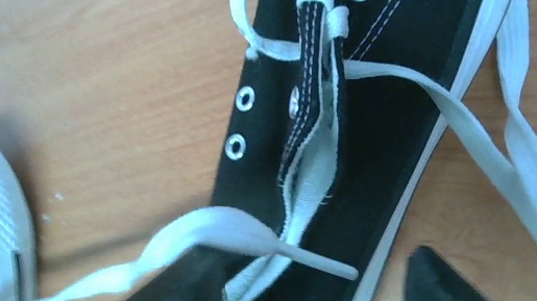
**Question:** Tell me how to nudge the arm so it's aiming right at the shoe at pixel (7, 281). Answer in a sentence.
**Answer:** Go 164 mm to the left and 97 mm down.

